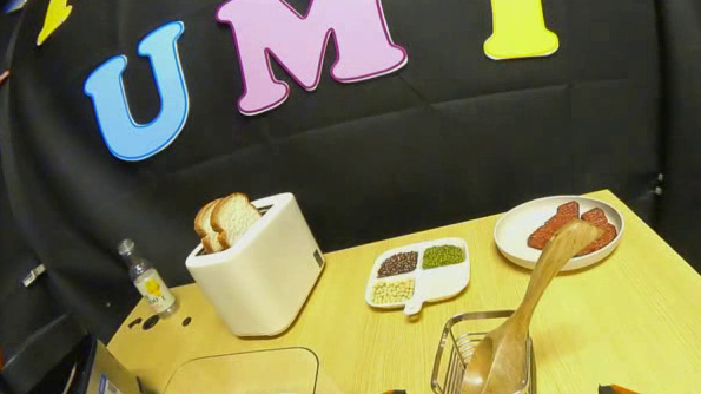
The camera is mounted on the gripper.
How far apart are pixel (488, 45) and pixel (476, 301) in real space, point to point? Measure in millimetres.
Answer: 561 millimetres
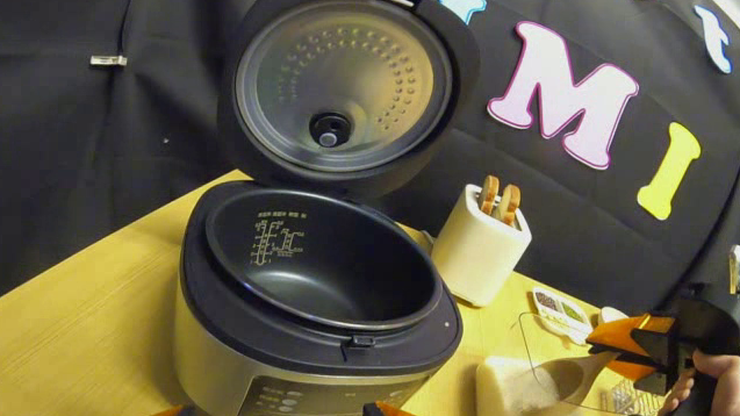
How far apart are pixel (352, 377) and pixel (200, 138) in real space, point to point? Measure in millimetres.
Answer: 811 millimetres
